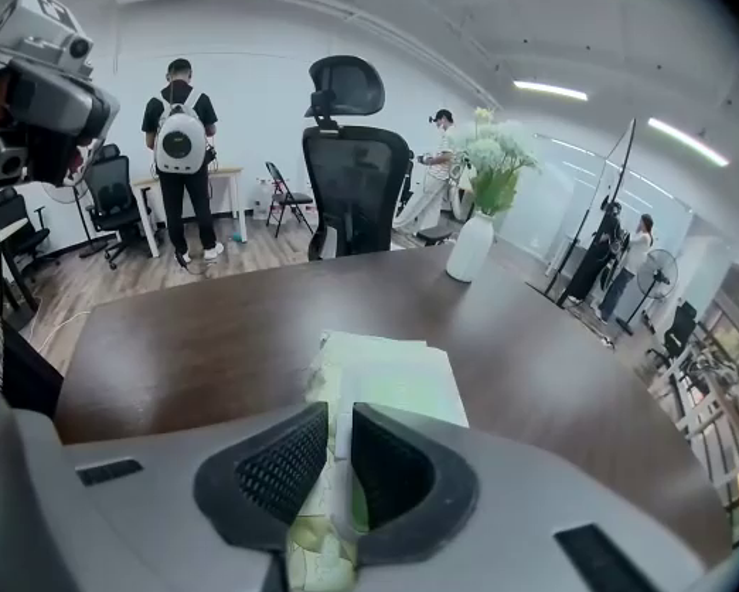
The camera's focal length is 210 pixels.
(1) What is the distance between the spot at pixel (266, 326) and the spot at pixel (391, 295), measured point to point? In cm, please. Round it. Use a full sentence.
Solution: From the spot at pixel (266, 326) to the spot at pixel (391, 295) it is 18 cm.
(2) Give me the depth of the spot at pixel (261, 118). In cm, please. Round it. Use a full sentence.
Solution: The camera sees the spot at pixel (261, 118) at a depth of 200 cm.
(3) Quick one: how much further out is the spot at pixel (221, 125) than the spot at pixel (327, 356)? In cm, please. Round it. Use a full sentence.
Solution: Relative to the spot at pixel (327, 356), the spot at pixel (221, 125) is further back by 164 cm.
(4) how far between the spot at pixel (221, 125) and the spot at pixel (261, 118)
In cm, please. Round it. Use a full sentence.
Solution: From the spot at pixel (221, 125) to the spot at pixel (261, 118) it is 50 cm.
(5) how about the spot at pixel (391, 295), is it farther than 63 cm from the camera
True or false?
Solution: False.
